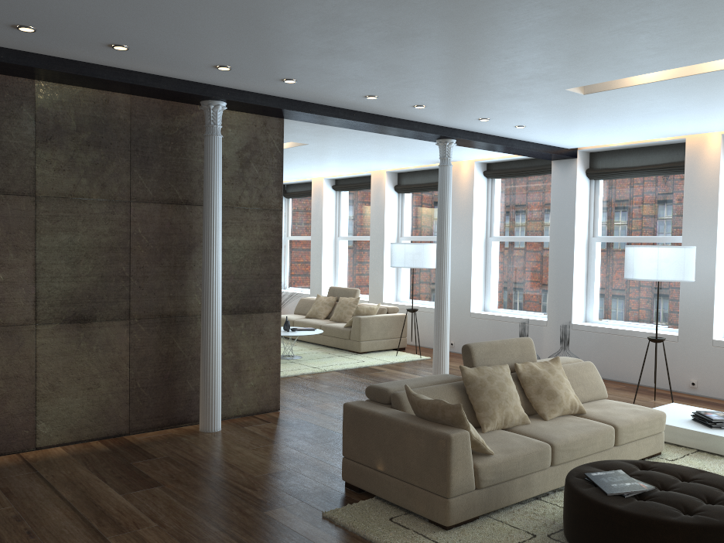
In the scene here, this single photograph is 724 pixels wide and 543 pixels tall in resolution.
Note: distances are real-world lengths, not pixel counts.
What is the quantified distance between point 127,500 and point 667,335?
6.53 m

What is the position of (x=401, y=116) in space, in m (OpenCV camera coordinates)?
(0.40, -1.58, 7.03)

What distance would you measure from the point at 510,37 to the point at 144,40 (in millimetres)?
2385

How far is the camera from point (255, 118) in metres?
6.53

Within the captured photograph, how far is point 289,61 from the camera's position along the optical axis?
197 inches

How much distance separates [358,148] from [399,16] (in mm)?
5421

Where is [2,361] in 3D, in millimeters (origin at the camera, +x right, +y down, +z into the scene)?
(-2748, 689, 5196)

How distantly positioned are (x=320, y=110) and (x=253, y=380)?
266cm

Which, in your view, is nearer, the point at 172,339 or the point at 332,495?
the point at 332,495

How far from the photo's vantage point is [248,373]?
660 centimetres

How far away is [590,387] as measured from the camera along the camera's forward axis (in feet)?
19.1

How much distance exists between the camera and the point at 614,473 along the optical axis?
3.93m

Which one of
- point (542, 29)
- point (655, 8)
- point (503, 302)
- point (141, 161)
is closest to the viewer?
point (655, 8)

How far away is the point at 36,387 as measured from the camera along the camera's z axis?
5363 millimetres

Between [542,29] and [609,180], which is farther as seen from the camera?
[609,180]

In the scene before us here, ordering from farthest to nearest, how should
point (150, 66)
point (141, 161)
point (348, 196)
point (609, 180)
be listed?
1. point (348, 196)
2. point (609, 180)
3. point (141, 161)
4. point (150, 66)

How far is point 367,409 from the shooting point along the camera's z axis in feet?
14.8

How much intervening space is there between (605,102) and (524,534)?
399 cm

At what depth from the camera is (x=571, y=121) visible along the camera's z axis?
714 cm

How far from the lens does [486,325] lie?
10.4m

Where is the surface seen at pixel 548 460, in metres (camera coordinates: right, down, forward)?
(1.23, 1.25, 4.55)

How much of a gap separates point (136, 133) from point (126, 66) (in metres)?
0.71

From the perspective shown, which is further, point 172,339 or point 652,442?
point 172,339
